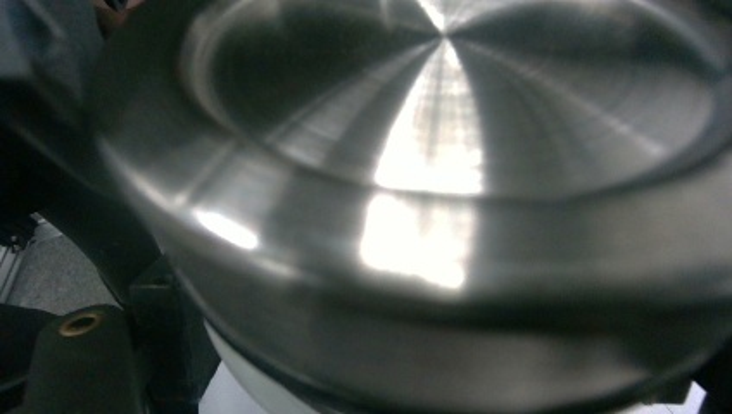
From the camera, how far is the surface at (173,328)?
6.6cm.
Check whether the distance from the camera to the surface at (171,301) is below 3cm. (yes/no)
No.
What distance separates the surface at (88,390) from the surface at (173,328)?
1.6cm.
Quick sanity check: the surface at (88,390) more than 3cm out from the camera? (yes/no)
Yes.
